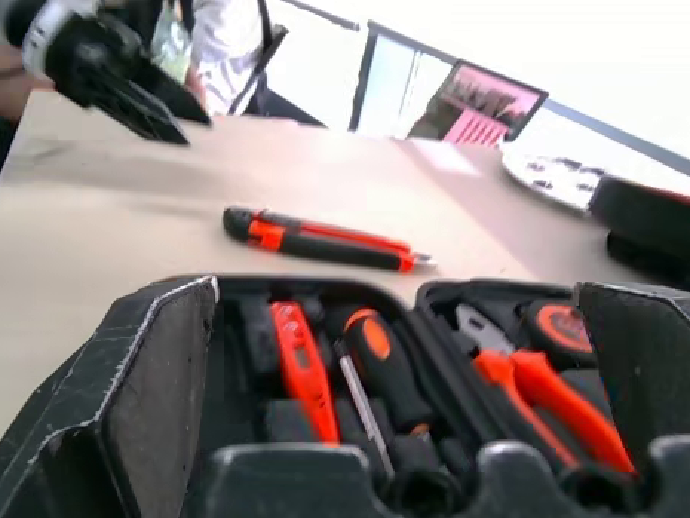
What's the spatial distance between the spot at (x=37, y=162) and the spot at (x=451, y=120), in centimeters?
85.8 cm

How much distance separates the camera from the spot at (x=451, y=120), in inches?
45.3 in

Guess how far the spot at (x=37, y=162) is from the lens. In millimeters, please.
440 mm

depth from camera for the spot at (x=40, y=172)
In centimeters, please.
42.7 cm

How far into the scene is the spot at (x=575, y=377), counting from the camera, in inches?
11.8 in

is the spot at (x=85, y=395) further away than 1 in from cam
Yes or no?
Yes

